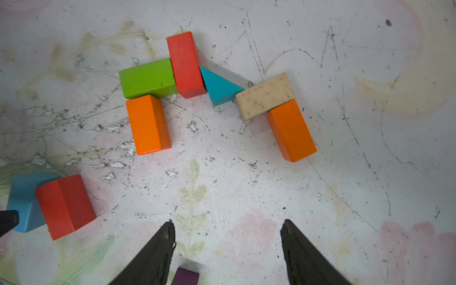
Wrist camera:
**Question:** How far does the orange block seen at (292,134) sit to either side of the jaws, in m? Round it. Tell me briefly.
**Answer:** Roughly 0.07 m to the right.

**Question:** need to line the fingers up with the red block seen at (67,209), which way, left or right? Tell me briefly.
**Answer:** Left, as far as I can tell.

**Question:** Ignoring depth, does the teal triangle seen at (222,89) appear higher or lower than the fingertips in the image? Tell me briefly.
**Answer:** The teal triangle seen at (222,89) is higher in the image.

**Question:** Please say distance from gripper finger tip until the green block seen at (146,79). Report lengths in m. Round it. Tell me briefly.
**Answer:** I estimate 0.17 m.

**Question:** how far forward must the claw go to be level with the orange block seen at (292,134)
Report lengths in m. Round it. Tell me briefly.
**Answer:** Something like 0.10 m.

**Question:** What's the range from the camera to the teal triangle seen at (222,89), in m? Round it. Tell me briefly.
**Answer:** Around 0.18 m.

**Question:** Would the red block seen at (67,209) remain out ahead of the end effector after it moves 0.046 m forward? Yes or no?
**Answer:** Yes.

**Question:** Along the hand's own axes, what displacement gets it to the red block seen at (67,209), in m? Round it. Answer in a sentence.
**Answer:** It's 0.18 m to the left, 0.06 m down and 0.07 m forward.

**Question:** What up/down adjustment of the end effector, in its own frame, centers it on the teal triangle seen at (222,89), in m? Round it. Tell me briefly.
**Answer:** It's 0.06 m up in the gripper's frame.

